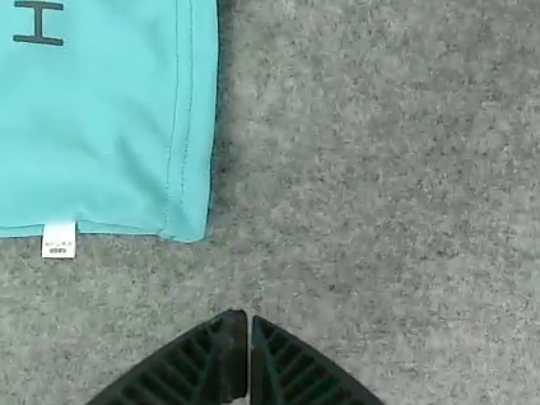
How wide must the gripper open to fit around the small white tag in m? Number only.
0.014
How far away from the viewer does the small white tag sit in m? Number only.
0.252
